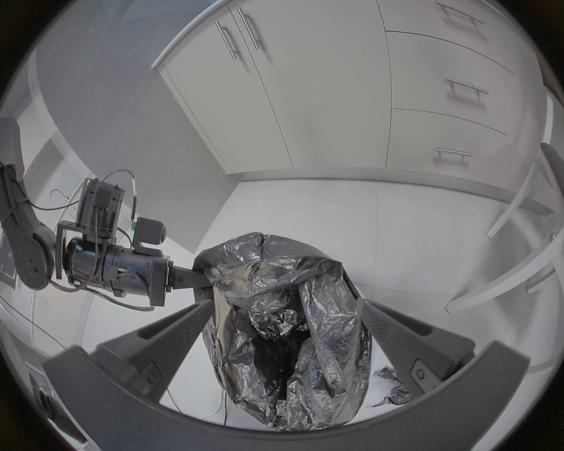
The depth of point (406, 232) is seventeen inches.
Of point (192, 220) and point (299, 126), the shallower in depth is point (299, 126).
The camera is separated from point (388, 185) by twenty-two inches.
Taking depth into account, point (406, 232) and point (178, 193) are thirty-six inches apart.
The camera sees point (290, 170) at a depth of twenty-nine inches.
